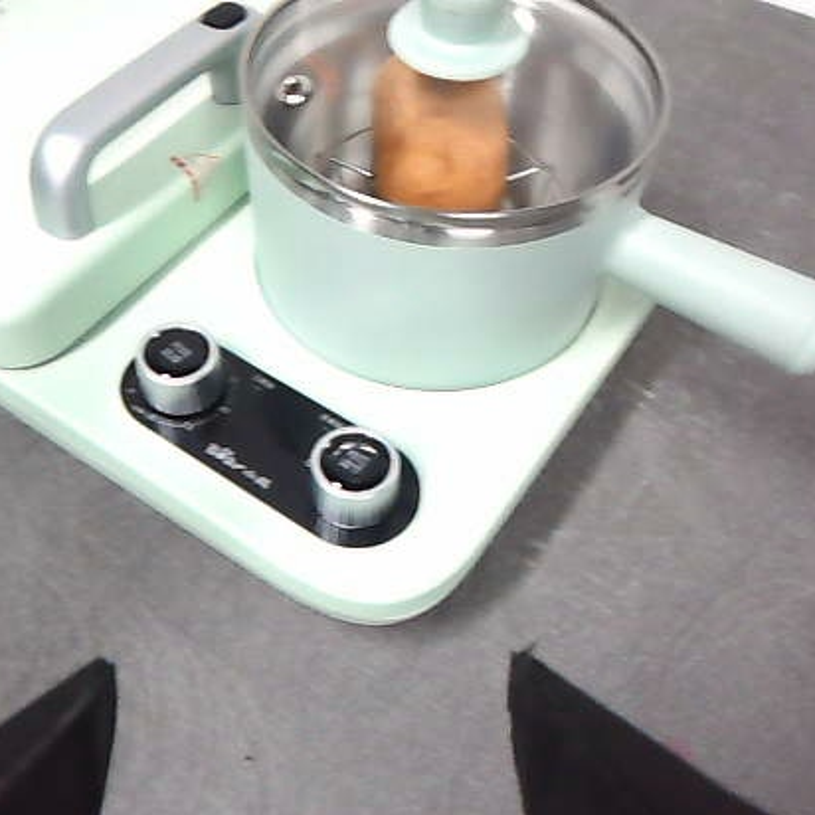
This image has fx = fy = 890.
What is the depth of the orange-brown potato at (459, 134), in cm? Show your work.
Real size ≈ 5.2 cm
Opposite edges: (374, 134), (507, 134)
Size in the image = 507 − 374 = 133 px
Depth = focal length × real size / size in the image = 890 × 5.2 / 133 = 34.8 cm
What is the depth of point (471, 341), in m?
0.34
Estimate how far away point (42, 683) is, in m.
0.35
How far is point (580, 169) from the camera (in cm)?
36.6
